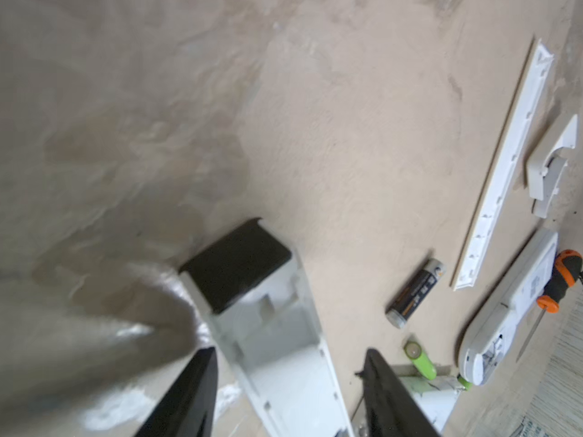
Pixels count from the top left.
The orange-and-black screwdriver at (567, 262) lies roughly 389 mm from the fingertips.
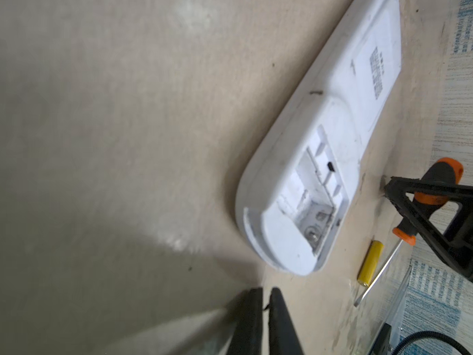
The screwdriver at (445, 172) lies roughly 199 mm from the fingertips.
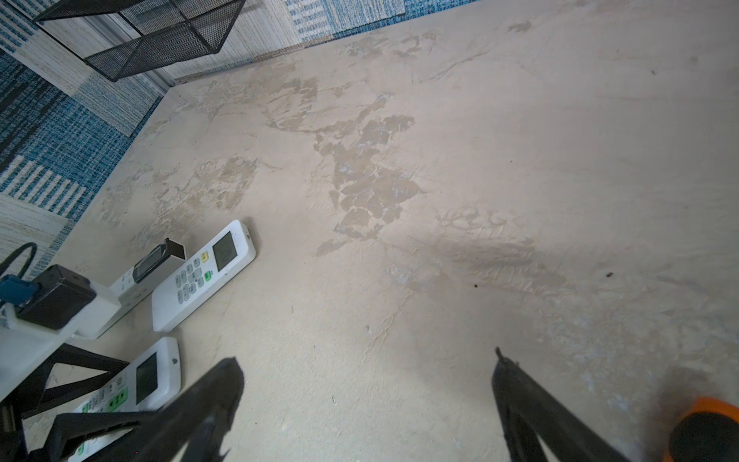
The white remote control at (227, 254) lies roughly 238 mm from the fingertips.
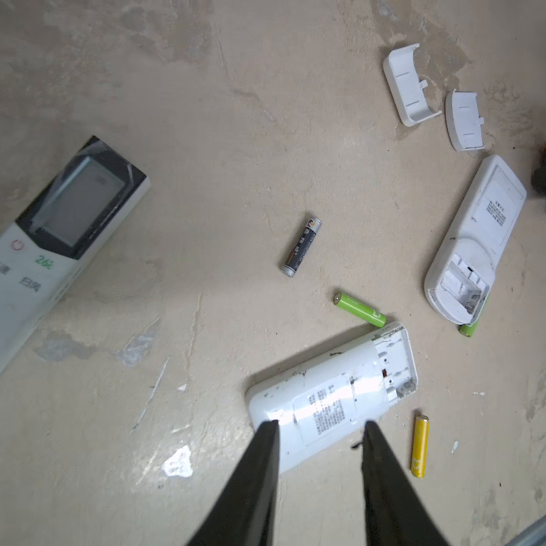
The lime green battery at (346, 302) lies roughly 129 mm from the fingertips.
